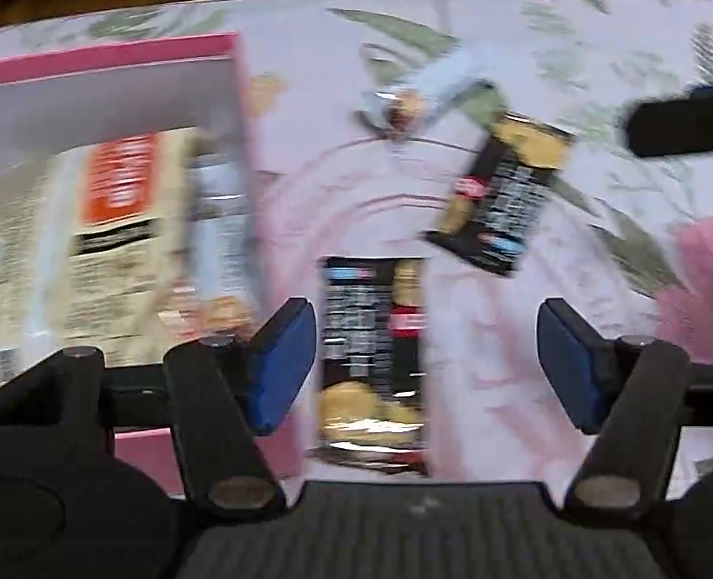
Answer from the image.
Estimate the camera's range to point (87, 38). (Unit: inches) Approx. 17.5 inches.
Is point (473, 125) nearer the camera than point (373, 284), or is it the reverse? Point (373, 284).
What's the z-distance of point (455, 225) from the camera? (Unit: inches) Approx. 14.3 inches.
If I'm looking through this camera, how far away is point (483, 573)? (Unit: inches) Approx. 2.0 inches.
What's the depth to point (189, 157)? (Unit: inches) Approx. 12.2 inches.
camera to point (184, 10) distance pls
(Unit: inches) Approx. 18.6 inches.
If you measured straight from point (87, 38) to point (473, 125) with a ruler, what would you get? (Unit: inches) Approx. 12.4 inches.
